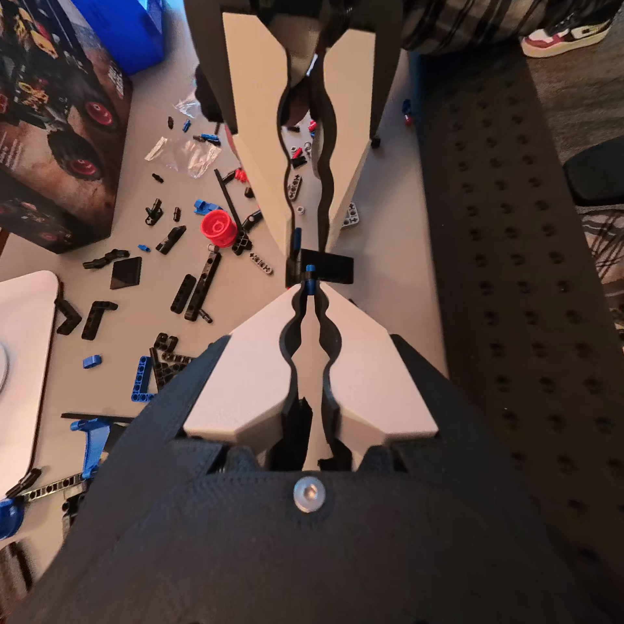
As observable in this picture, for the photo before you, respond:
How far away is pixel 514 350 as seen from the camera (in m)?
0.169

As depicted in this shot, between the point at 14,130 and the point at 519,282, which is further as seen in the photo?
the point at 14,130

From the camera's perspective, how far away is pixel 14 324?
11.07 inches

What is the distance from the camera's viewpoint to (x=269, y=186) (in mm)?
130

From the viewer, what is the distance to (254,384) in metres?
0.076

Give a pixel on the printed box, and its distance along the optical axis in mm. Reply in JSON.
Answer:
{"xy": [57, 128], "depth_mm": 257}

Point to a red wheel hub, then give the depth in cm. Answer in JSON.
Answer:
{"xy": [218, 227], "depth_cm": 25.5}

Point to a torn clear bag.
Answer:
(184, 153)

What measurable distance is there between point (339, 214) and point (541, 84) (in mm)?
1602

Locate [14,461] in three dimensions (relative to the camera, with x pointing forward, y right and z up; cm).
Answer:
(23.3, -26.5, -13.3)

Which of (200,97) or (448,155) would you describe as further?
(448,155)

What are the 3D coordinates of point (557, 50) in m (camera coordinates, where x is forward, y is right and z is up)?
(1.104, 1.036, 1.101)

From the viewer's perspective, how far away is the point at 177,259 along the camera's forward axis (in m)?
0.269

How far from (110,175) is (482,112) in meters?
0.395

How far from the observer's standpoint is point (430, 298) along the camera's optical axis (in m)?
0.209

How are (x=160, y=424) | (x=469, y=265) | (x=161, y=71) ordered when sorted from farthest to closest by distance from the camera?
(x=161, y=71) > (x=469, y=265) > (x=160, y=424)

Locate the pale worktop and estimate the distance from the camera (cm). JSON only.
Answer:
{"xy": [135, 202], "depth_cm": 30.6}

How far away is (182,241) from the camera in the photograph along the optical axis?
275 mm

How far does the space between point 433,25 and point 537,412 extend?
0.983 ft

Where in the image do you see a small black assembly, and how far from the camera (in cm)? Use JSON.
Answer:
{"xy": [326, 268], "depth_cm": 15.2}

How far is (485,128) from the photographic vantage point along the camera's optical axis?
0.221 meters

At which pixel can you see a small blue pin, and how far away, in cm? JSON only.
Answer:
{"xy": [310, 280], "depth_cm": 13.7}

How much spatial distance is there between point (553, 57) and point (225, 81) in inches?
69.88
